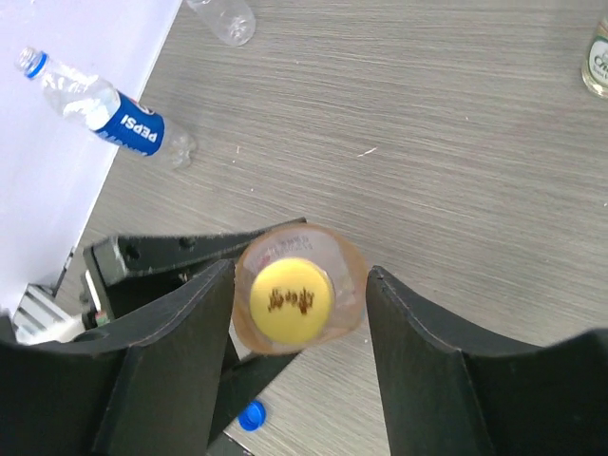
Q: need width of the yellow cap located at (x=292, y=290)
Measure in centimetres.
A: Somewhere near 2.9 centimetres.
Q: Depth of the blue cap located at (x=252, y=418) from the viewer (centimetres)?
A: Depth: 42.1 centimetres.
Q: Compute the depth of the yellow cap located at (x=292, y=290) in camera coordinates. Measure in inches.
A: Roughly 5.2 inches from the viewpoint.
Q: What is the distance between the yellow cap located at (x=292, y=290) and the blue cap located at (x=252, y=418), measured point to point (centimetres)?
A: The distance is about 35.5 centimetres.
